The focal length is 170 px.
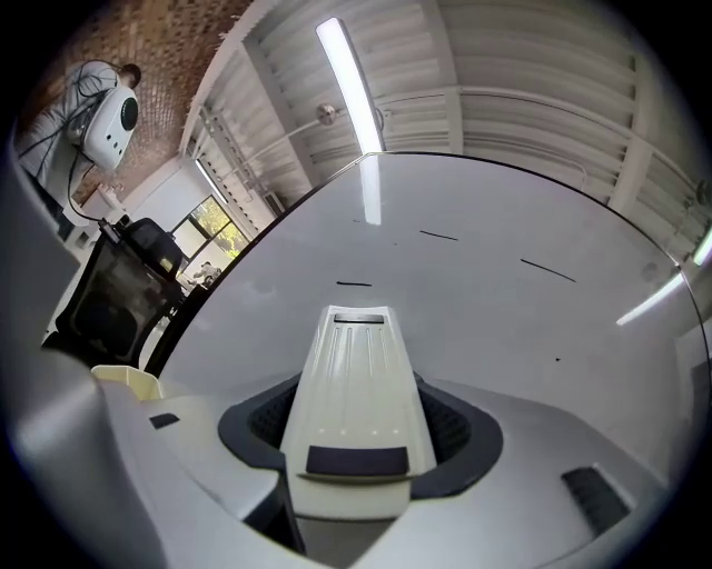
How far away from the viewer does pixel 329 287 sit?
16.1cm

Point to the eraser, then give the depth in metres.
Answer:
[357, 383], 0.066 metres

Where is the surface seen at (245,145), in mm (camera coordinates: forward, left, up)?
(1802, 1684, 2095)

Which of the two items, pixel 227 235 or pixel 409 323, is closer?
pixel 409 323

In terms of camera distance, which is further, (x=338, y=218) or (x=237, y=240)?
(x=237, y=240)

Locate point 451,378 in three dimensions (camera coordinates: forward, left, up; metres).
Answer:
(0.093, -0.061, -0.061)

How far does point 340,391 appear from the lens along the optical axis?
63 millimetres

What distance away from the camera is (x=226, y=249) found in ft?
11.691

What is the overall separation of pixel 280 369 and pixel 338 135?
206.3 centimetres

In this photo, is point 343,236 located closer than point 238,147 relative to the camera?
Yes

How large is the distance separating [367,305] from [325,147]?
2177mm

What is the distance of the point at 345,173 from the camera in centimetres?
36.7

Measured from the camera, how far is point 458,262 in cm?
14.3

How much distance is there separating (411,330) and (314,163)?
2.418 meters

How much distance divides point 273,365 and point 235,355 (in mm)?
52

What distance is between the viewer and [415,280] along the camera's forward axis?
14.3 centimetres

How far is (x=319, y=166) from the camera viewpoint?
6.098ft

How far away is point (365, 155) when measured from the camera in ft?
1.466
